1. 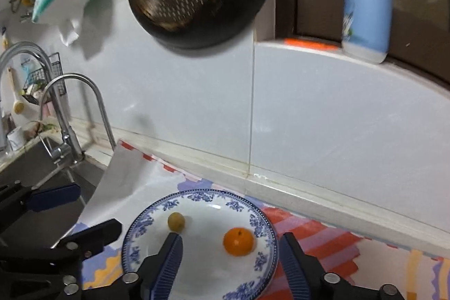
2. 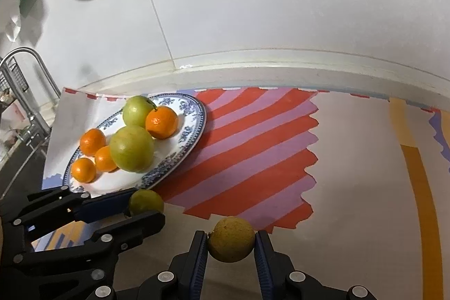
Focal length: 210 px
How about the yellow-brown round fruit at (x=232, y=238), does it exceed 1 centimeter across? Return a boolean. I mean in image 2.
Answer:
True
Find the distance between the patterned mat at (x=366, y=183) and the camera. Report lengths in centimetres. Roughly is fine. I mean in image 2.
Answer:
16
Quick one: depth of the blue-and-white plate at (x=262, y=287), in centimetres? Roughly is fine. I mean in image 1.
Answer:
23
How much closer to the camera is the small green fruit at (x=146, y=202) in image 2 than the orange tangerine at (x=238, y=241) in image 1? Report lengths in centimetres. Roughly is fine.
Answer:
11
